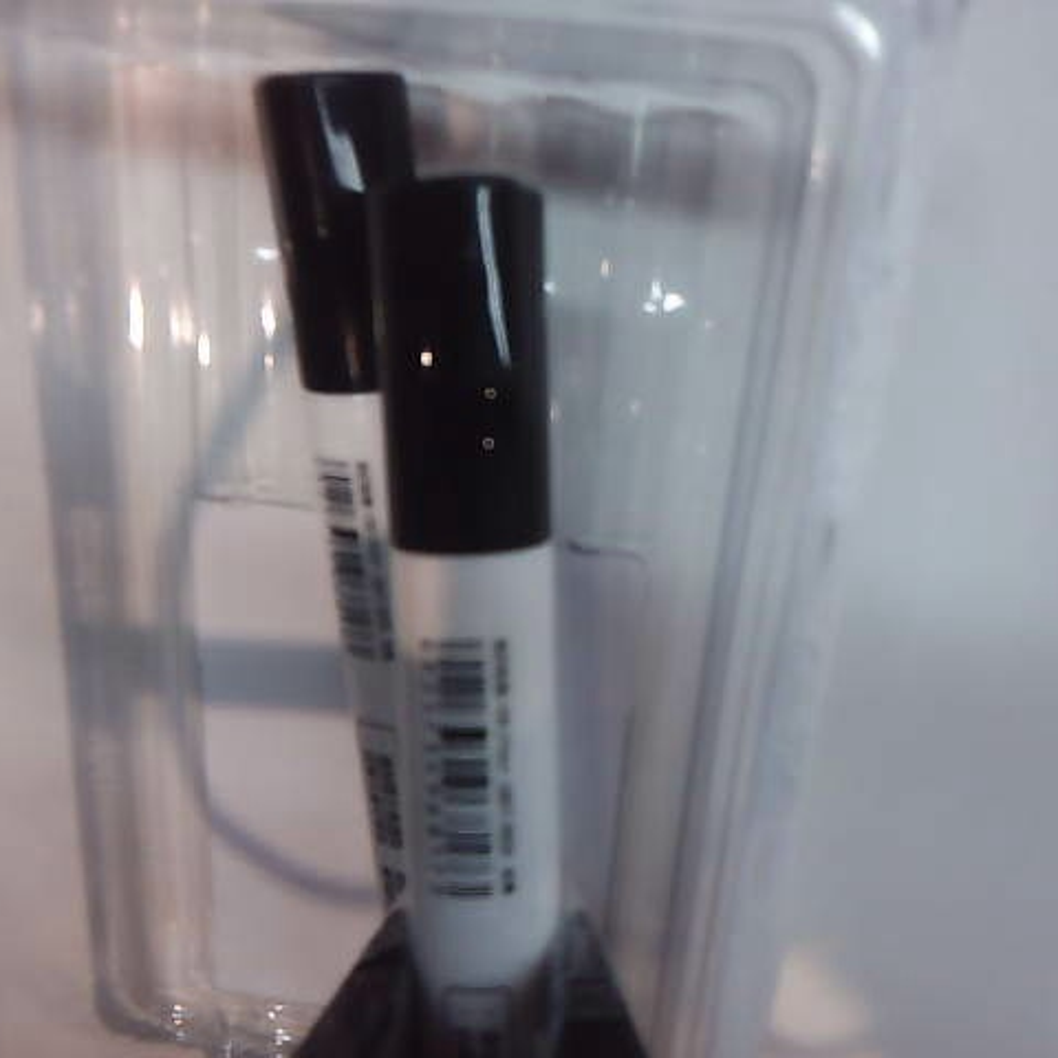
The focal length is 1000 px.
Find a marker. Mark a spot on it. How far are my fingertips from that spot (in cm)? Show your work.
Where the fingertips would meet: at (483, 916), depth: about 9.6 cm
Marker: at (459, 241), depth: about 8.0 cm
Forward = object depth - fingertip depth = 8.0 - 9.6 = -1.6 cm
Right of the fingertips: about 0.0 cm
Down from the fingertips: about -6.0 cm
Straight-line distance = sqrt(forward^2 + right^2 + down^2) = sqrt((-1.6)^2 + 0.0^2 + (-6.0)^2) = 6.2 cm
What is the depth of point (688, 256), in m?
0.11
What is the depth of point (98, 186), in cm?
12.0
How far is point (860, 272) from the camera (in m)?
0.11
